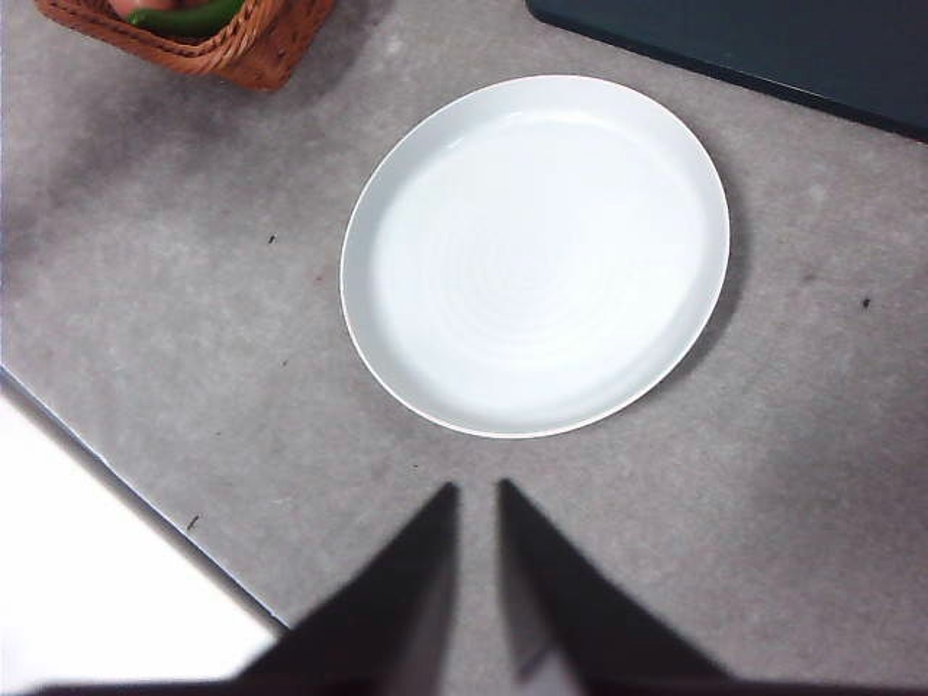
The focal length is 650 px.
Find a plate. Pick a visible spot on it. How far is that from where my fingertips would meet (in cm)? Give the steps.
Where the fingertips would meet: pixel (480, 503), depth ≈ 12.3 cm
Plate: pixel (535, 254), depth ≈ 32.3 cm
Ahead = object depth - fingertip depth = 32.3 - 12.3 = 20.0 cm
Right of the fingertips ≈ 2.9 cm
Down from the fingertips ≈ -7.5 cm
Distance = √(ahead² + right² + down²) = √(20.0² + 2.9² + (-7.5)²) = 21.6 cm
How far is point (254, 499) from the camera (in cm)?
32.9
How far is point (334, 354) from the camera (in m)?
0.342
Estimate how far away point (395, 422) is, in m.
0.320
